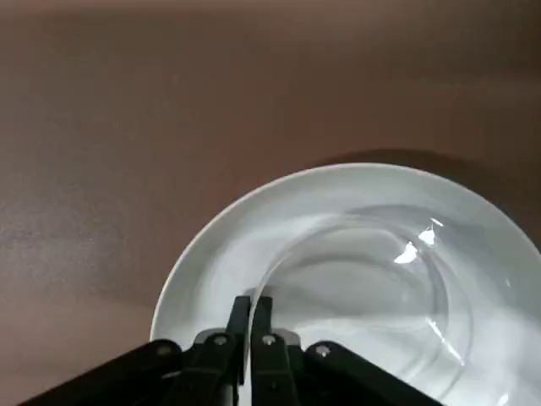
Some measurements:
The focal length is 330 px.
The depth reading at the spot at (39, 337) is 17.3 centimetres.
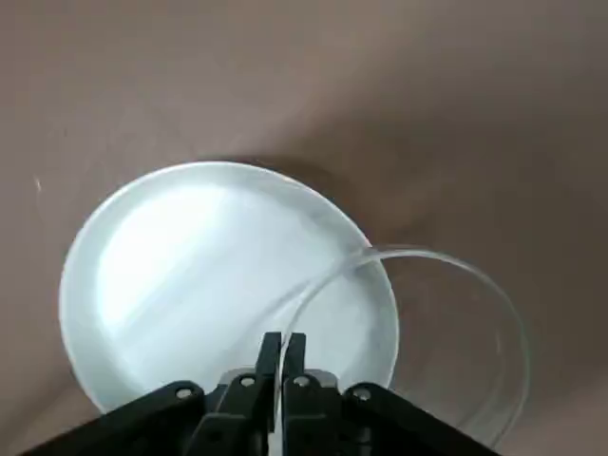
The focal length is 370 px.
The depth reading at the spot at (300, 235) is 19.8 centimetres.
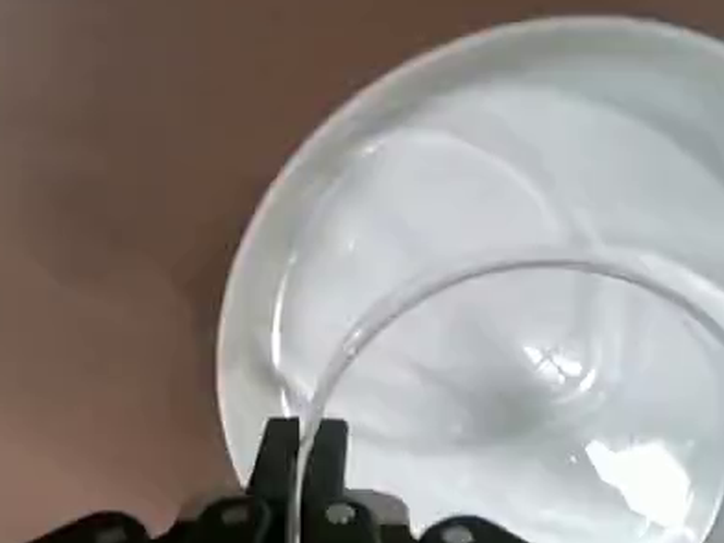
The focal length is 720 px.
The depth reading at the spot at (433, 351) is 20.9 centimetres.
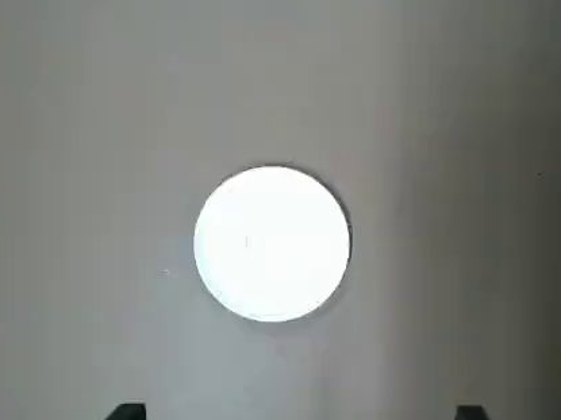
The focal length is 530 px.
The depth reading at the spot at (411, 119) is 63.9 centimetres.
